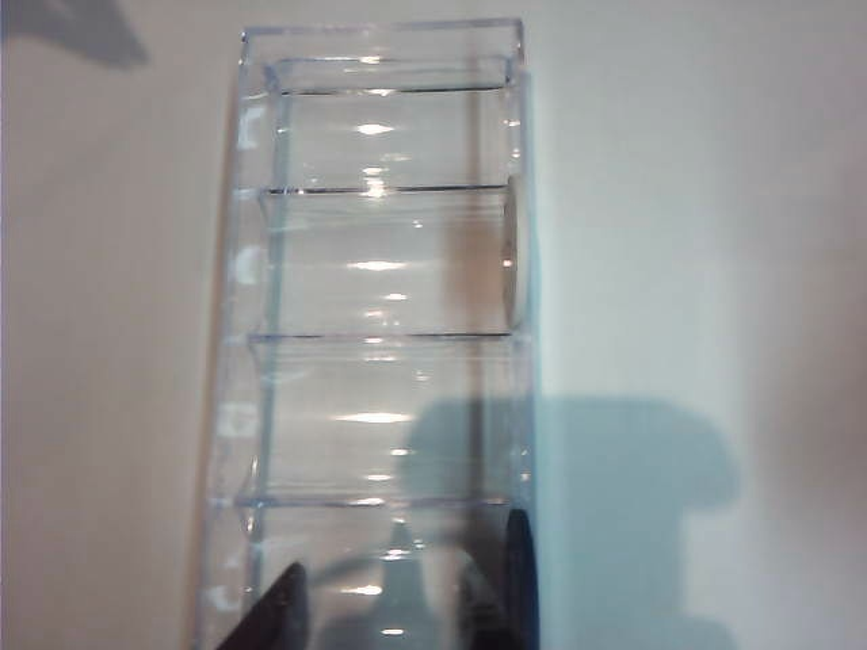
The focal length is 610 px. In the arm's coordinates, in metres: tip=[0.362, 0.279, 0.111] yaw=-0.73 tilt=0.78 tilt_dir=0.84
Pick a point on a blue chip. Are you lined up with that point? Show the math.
Blue chip: pixel (518, 584)
Spot straight below the gripper: (407, 525)
Gap right in the image ≈ 0.026 m
Gap up in the image ≈ -0.010 m
Image right, in the arm's axes = (cos(yaw), sin(yaw)) = (cos(-0.73), sin(-0.73)) = (0.745, -0.667)
Image up, in the arm's axes = (-sin(yaw), cos(yaw)) = (0.667, 0.745)
Move = gap right · image right + gap up · image up = 0.026 · (0.745, -0.667) + (-0.010) · (0.667, 0.745) = (0.013, -0.025) m
Goal = tip + move = (0.362, 0.279) + (0.013, -0.025) = (0.375, 0.254) m
Distance to move = √(0.013² + (-0.025)²) = 0.028 m
Lined up (within 0.02 m)? 0.028 ≥ 0.02, so no
